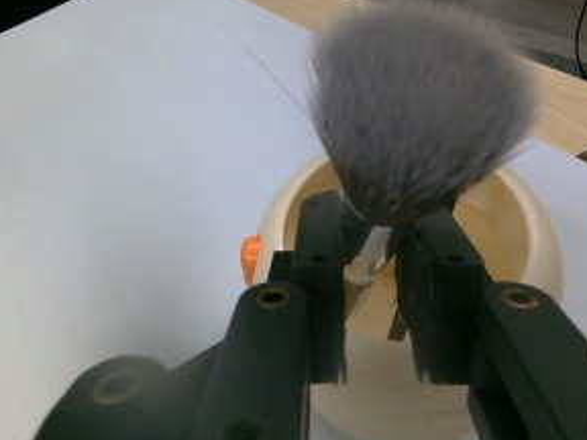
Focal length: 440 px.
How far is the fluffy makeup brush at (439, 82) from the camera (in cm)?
7.5
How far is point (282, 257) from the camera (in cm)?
9.0
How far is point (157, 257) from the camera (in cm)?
26.4
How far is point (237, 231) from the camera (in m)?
0.27
